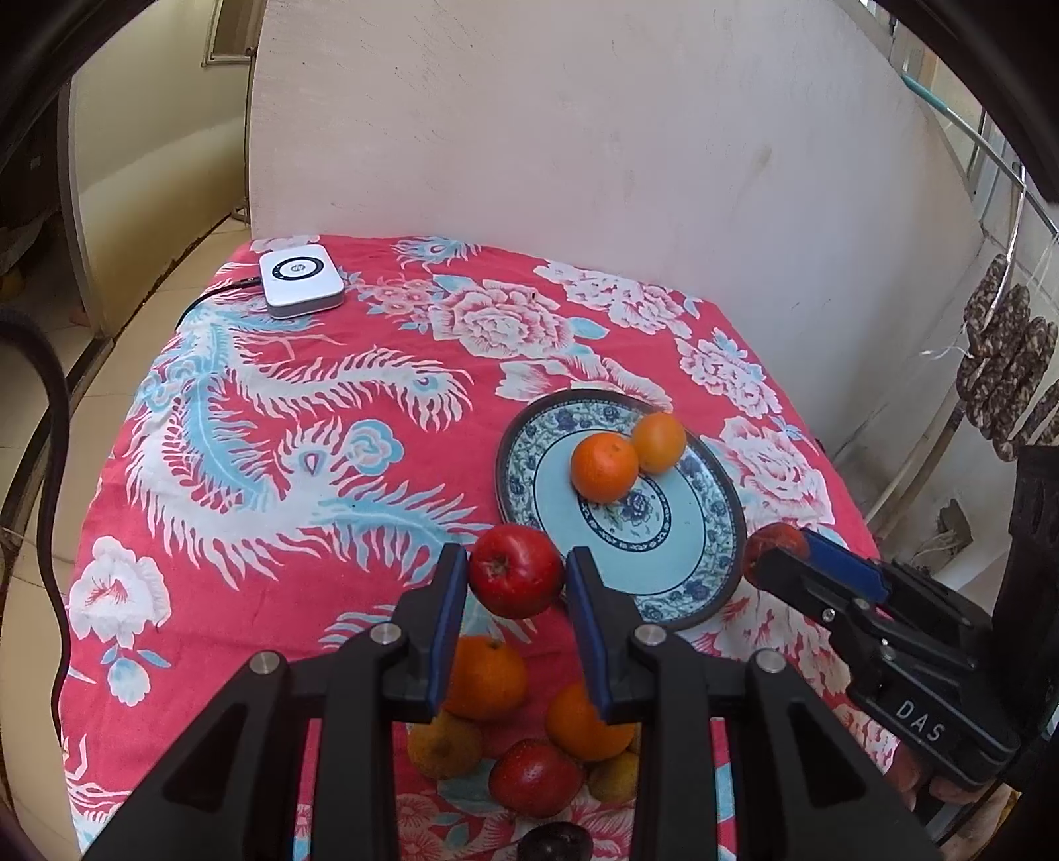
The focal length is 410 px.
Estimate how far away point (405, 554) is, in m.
0.17
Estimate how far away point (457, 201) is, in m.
0.33
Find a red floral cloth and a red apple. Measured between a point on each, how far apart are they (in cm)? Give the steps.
Red floral cloth: pixel (298, 430), depth ≈ 19.2 cm
Red apple: pixel (517, 571), depth ≈ 11.2 cm
Offset in the image plane ≈ 12.1 cm
Depth offset = 19.2 − 11.2 = 8.0 cm
Total distance = √(offset in the image plane² + depth offset²) = √(12.1² + 8.0²) = 14.5 cm
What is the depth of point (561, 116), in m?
0.27
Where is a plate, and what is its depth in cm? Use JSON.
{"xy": [689, 570], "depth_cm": 19.2}
